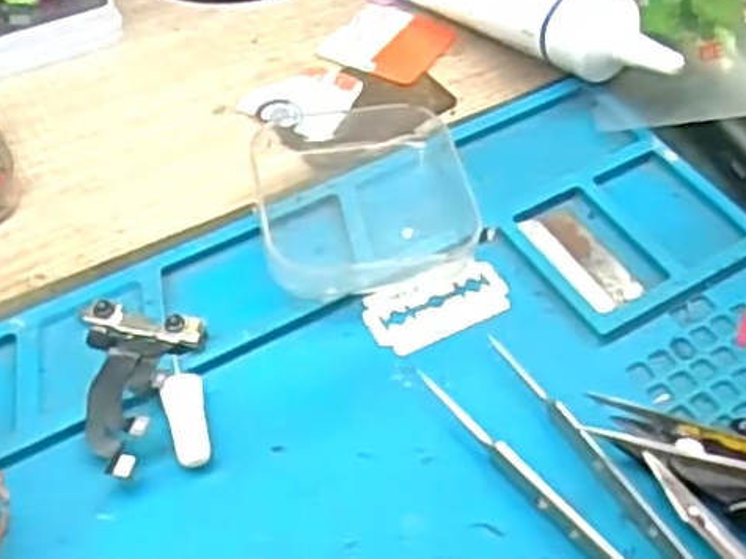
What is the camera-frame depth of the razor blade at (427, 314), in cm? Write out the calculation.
Edge pixels: (369, 331), (507, 285)
True size parallel to the image plane ≈ 4.2 cm
Apparent size = √((507 − 369)² + (331 − 285)²) = 145 px
Focal length ≈ 990 px
Depth = focal length × true size ÷ apparent size = 990 × 4.2 ÷ 145 = 28.7 cm
